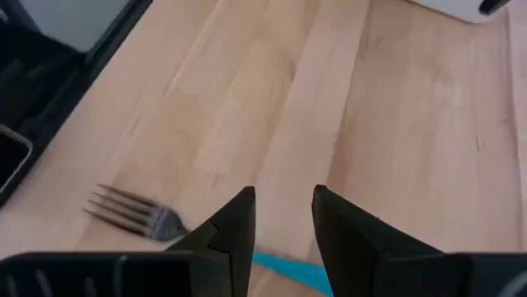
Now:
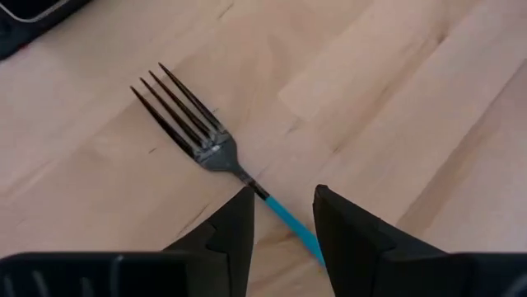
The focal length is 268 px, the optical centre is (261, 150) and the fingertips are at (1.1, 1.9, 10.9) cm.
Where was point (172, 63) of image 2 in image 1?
[109, 180]
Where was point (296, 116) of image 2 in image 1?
[213, 174]
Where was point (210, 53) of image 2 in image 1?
[135, 160]
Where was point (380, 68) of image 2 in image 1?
[259, 112]
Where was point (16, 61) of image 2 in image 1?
out of view
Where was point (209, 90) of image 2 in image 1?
[145, 185]
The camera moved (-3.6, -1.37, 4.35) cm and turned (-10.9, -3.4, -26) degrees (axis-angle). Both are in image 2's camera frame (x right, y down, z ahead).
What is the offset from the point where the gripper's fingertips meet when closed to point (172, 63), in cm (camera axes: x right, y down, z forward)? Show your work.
In image 1: (109, 180)
Lens distortion: small
With the camera's turn undone = (109, 180) rotated by (10.9, 3.4, 26) degrees = (140, 65)
Shift in x = 140 - 172 = -32 px
Pixels from centre = 140 - 261 = -121 px
Depth = (focal length * move right - pixels from centre * move ahead) / shift = (268 * (-3.6) - (-121) * 4.35) / (-32) = (-964.8 - (-526.35)) / (-32) = -438.45 / (-32) = 13.7 cm
Right of the camera = (x - centre x) * depth / focal length = (172 - 261) * 13.7 / 268 = -4.5 cm
Down from the camera = (y - centre y) * depth / focal length = (63 - 150) * 13.7 / 268 = -4.4 cm
From the fingertips = (right, down, depth) - fingertips = (-4.5, -4.4, 13.7) - (1.1, 1.9, 10.9) = (-5.6, -6.3, 2.8) cm
Between the fingers? no
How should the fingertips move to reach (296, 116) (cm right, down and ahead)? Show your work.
In image 1: (213, 174)
Lens distortion: small
With the camera's turn undone = (213, 174) rotated by (10.9, 3.4, 26) degrees = (234, 105)
Shift in x = 234 - 296 = -62 px
Pixels from centre = 234 - 261 = -27 px
Depth = (focal length * move right - pixels from centre * move ahead) / shift = (268 * (-3.6) - (-27) * 4.35) / (-62) = (-964.8 - (-117.45)) / (-62) = -847.35 / (-62) = 13.7 cm
Right of the camera = (x - centre x) * depth / focal length = (296 - 261) * 13.7 / 268 = 1.8 cm
Down from the camera = (y - centre y) * depth / focal length = (116 - 150) * 13.7 / 268 = -1.7 cm
From the fingertips = (right, down, depth) - fingertips = (1.8, -1.7, 13.7) - (1.1, 1.9, 10.9) = (0.7, -3.6, 2.8) cm
Between the fingers? no
